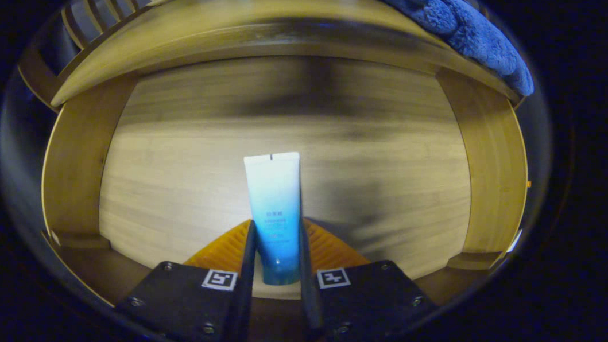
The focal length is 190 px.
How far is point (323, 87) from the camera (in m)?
0.20
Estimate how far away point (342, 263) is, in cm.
7.9
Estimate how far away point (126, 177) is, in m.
0.17
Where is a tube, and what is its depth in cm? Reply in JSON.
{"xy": [272, 248], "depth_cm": 12.4}
